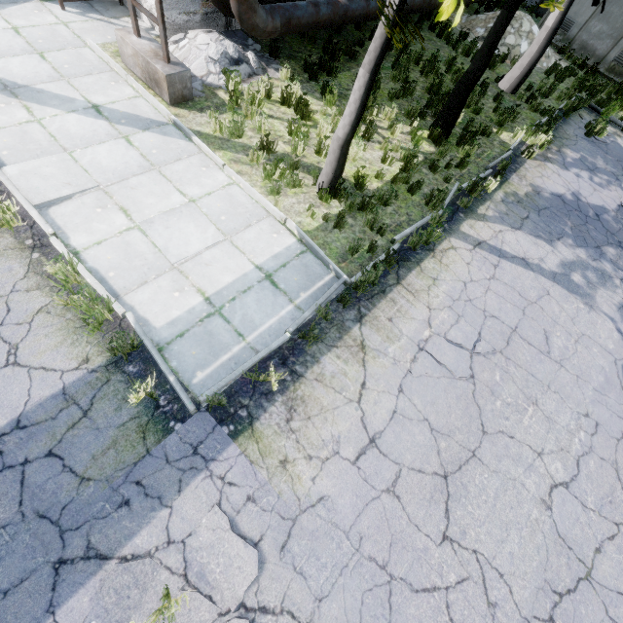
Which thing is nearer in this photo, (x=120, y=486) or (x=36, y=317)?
(x=120, y=486)

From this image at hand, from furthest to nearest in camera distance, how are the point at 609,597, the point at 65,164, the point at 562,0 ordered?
1. the point at 65,164
2. the point at 609,597
3. the point at 562,0

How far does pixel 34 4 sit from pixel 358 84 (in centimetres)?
837

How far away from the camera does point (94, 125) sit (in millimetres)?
5859

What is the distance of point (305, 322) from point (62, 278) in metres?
3.47

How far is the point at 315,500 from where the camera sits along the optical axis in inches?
148

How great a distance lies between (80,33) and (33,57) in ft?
4.74

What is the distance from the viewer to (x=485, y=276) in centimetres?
637

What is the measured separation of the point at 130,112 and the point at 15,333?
192 inches

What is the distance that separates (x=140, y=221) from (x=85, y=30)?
5.97 metres

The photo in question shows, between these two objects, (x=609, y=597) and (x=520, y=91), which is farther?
(x=520, y=91)

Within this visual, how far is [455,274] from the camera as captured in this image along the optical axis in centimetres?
619

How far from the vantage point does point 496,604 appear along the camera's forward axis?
145 inches

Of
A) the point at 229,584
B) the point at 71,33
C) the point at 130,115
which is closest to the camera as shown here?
the point at 229,584

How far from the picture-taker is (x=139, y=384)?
369 centimetres

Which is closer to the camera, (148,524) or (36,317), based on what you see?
(148,524)

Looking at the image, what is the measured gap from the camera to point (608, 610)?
3.94 meters

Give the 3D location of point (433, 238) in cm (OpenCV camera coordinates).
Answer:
(242, -144, 617)

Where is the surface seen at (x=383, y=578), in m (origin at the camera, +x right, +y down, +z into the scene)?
(0.82, 3.05, 3.55)

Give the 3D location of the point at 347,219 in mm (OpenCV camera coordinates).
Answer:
(711, -1840, 6230)

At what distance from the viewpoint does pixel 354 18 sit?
348 inches

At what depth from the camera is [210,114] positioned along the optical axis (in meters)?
6.66

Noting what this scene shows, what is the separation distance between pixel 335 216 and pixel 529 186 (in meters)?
6.14
